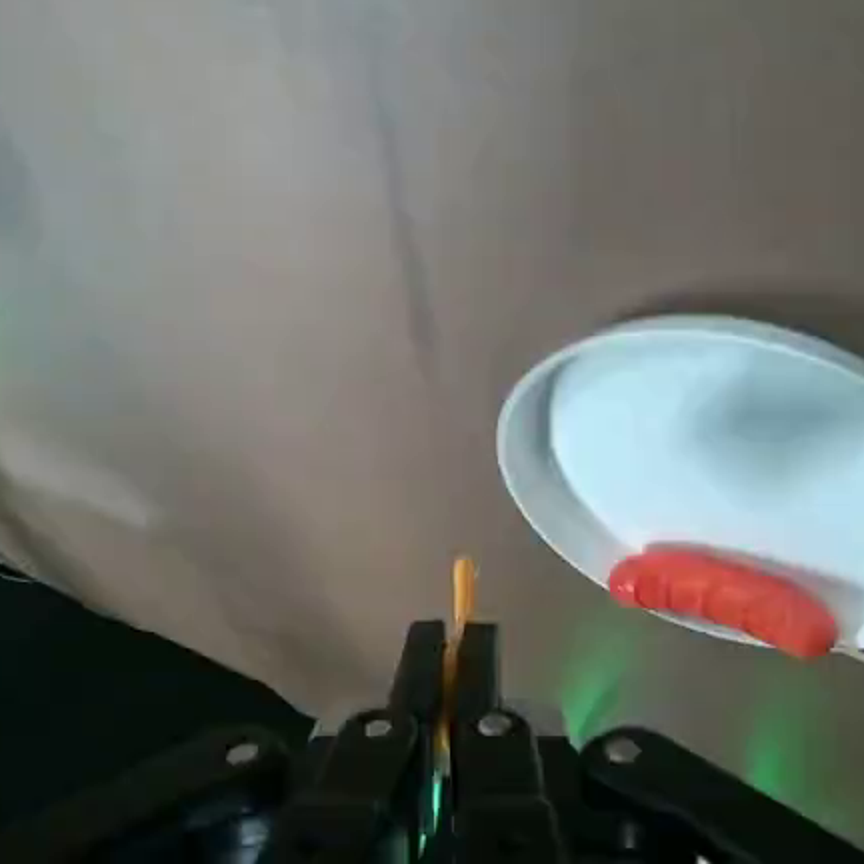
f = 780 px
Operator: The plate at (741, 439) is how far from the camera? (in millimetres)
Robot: Estimated at 292 mm.
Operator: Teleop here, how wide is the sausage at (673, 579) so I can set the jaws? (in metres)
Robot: 0.027 m
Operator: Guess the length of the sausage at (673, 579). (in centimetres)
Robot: It's 9.5 cm long.
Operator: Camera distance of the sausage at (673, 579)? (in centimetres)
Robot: The sausage at (673, 579) sits about 34.2 cm away.
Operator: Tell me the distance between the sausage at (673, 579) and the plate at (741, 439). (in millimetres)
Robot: About 84 mm, straight-line.
